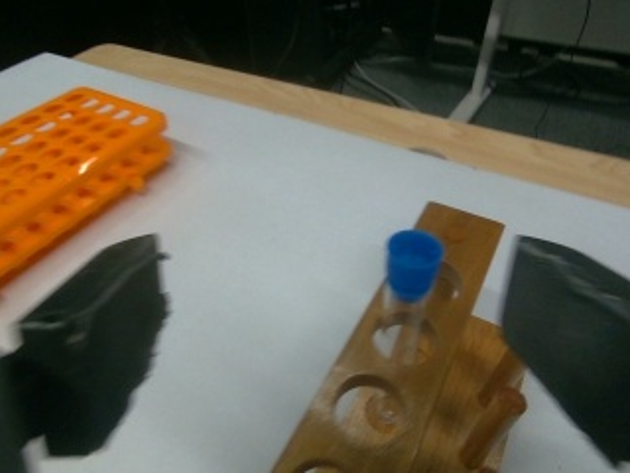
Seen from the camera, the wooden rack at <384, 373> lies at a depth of 14 cm.
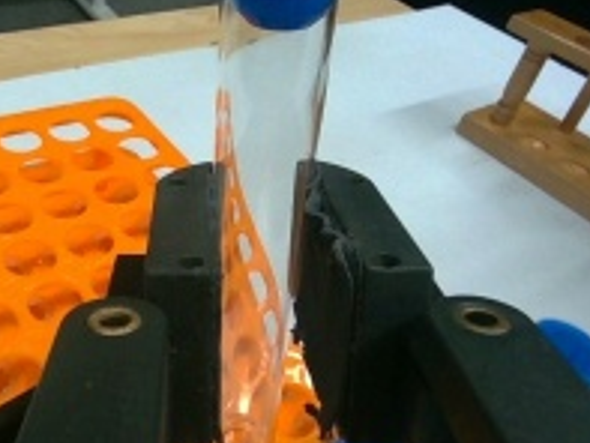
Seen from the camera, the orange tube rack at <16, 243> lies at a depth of 22 cm.
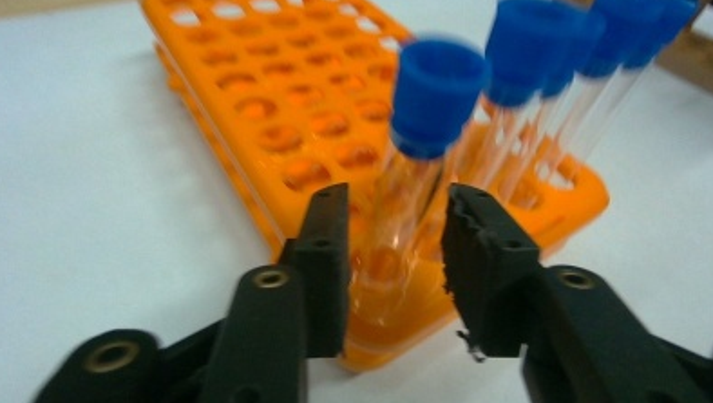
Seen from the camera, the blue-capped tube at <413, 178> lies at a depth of 8 cm.
